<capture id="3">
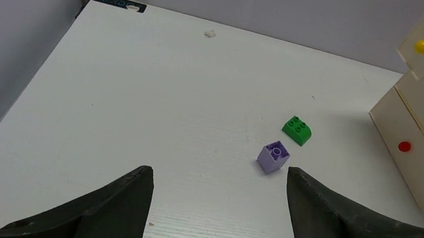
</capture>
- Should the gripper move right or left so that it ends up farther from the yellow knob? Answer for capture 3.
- left
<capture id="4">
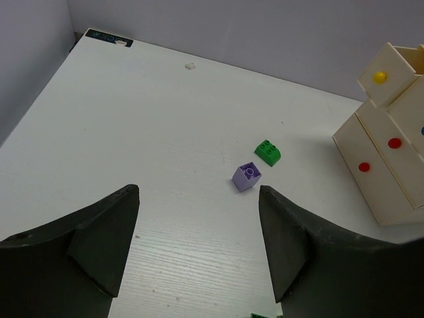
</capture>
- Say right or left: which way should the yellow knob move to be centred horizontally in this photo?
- left
